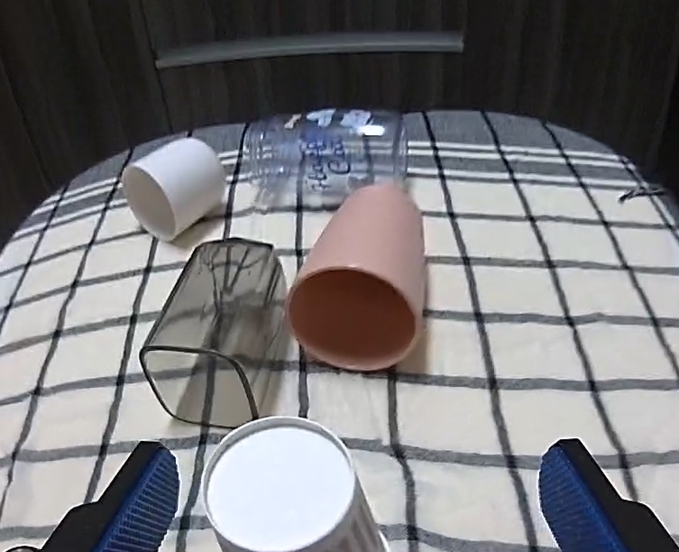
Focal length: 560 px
The actual distance between the checked cloth @ [531, 313] and the striped paper cup @ [297, 547] is close to 9.5 inches.
The surface at [133, 342] and the surface at [523, 391] sit about 9.8 inches from each other.
As for the striped paper cup @ [297, 547] and the surface at [220, 1], the farther away is the surface at [220, 1].
The difference in camera distance, the surface at [527, 143] minus the surface at [182, 155], is 3.4 inches.
